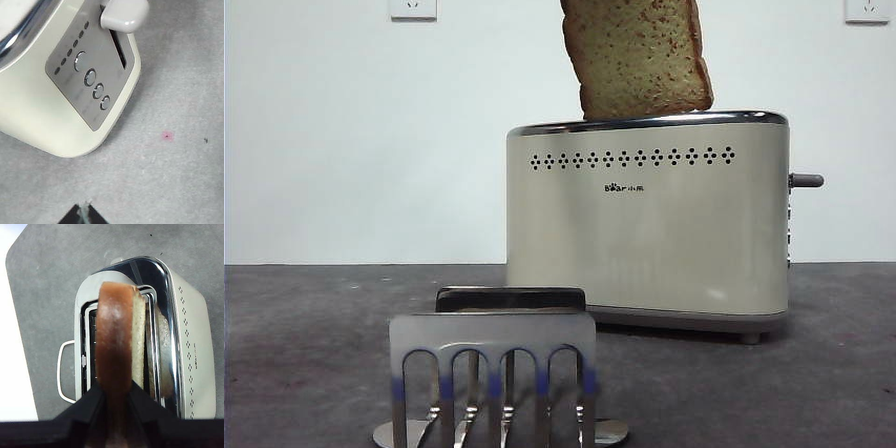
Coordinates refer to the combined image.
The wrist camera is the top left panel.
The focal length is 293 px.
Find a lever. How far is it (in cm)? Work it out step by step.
Position in the image: (123, 12)
Edge pixels: (101, 16), (147, 16)
Apparent span = 147 - 101 = 46 px
True span ~ 3.1 cm
Distance from the camera = focal length * true span / apparent span = 293 * 3.1 / 46 = 19.7 cm
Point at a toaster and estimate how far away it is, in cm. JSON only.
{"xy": [5, 95], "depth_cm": 19.3}
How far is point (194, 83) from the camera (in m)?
0.313
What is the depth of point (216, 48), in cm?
31.7
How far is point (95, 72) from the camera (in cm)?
23.4
